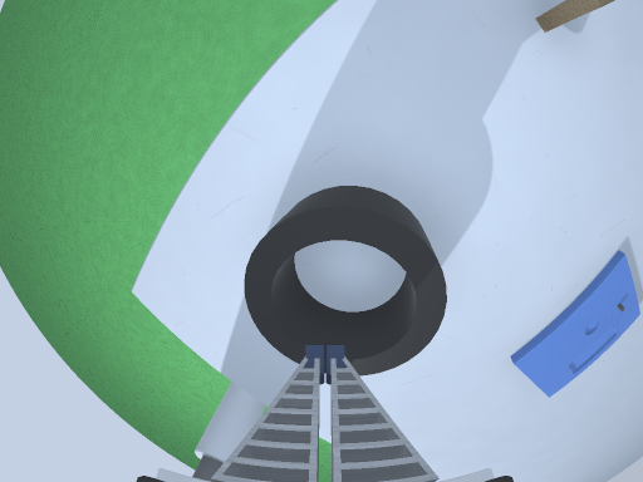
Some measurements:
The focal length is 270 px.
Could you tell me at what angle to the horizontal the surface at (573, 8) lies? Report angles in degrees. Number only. 90
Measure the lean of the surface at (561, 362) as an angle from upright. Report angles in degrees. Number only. 89
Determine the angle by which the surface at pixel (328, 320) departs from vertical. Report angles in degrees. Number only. 0
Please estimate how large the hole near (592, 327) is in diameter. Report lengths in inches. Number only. 0.7
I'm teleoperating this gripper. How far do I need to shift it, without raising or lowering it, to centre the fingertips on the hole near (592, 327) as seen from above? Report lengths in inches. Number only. 9.3
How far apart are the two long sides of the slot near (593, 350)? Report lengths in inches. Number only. 1.1
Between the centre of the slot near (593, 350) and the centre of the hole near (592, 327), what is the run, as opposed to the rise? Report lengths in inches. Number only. 1.6
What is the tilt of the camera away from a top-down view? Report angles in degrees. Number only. 25
